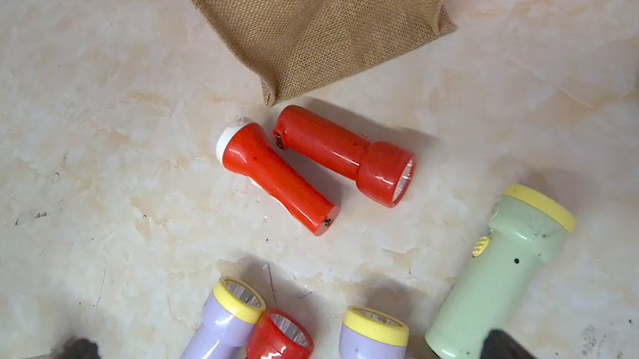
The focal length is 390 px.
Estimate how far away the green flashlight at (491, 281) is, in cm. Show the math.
Actual size ≈ 12.1 cm
Edge pixels: (441, 358), (548, 197)
Size in the image = √((548 - 441)² + (358 - 197)²) = 193 px
Distance = focal length · actual size / size in the image = 390 · 12.1 / 193 = 24.5 cm
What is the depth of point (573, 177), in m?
0.294
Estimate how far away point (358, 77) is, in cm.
37.6
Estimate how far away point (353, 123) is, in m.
0.364
